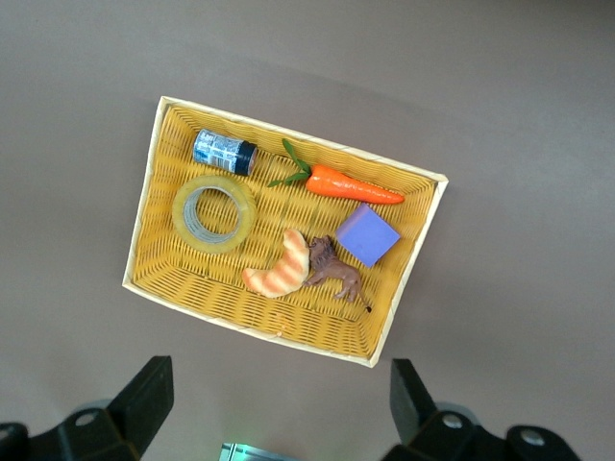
### To point the jaws dead-on at the tape at (190, 230), how much should they move horizontally and vertically in the gripper's frame? Report lengths in centimeters. Roughly is fine. Tell me briefly.
Shift it 16 centimeters to the left and 2 centimeters up.

### The yellow basket at (197, 283) right of the gripper? Answer yes or no.
no

### 60 centimeters forward along the gripper axis — would that still leave it short of the tape at (190, 230)? Answer yes or no.
no

